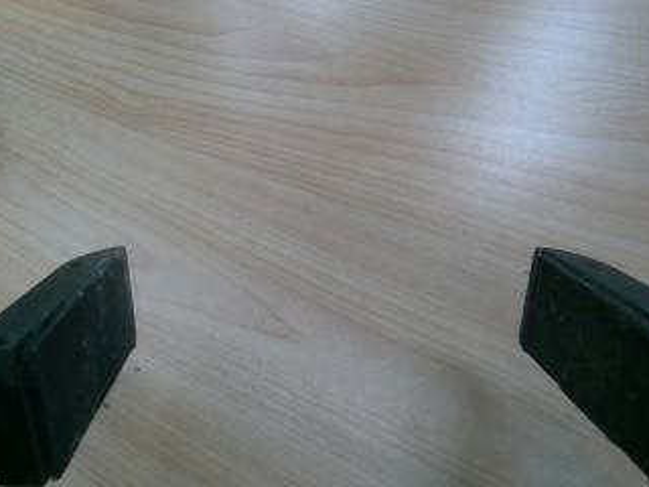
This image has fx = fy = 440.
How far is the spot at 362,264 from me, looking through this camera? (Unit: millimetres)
132mm.
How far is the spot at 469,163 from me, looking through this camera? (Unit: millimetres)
159mm.
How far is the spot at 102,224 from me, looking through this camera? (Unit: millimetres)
139mm.
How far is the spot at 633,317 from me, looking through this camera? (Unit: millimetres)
69mm.
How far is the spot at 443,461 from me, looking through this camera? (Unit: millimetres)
101mm.
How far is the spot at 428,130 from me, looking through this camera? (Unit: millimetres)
170mm.
